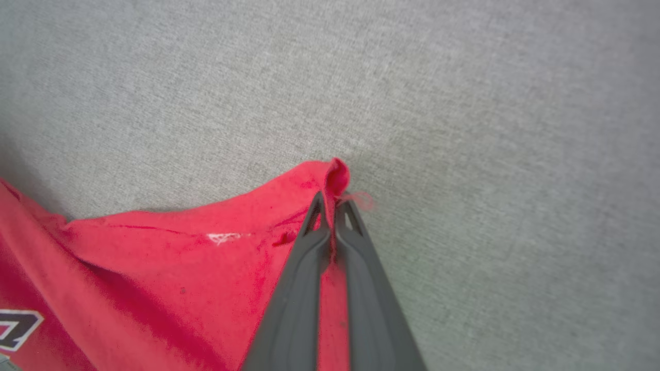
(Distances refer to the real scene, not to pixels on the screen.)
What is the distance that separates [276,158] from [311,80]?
48 millimetres

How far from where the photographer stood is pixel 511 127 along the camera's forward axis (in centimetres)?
12.5

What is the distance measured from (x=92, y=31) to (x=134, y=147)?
0.095m

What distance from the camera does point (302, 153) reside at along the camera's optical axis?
0.453 feet

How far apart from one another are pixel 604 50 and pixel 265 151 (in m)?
0.187

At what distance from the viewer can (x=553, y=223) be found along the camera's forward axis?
0.392 feet

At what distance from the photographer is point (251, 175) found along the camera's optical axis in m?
0.142

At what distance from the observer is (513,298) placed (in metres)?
0.121

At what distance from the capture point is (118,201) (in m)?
0.157

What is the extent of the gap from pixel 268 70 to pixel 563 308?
19.7 centimetres

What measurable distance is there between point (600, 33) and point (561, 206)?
0.095 metres

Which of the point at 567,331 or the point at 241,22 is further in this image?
the point at 241,22

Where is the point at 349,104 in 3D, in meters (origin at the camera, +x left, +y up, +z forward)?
(-0.011, 0.042, 0.136)

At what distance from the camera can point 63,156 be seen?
0.167m

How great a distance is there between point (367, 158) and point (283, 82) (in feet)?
0.211

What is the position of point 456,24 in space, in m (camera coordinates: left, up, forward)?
(-0.068, 0.084, 0.133)

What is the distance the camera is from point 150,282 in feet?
0.498

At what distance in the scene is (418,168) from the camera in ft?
0.423

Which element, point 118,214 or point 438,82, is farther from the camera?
point 118,214

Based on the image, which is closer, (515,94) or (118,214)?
(515,94)

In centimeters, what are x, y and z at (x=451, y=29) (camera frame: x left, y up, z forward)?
(-6.5, 8.2, 13.3)
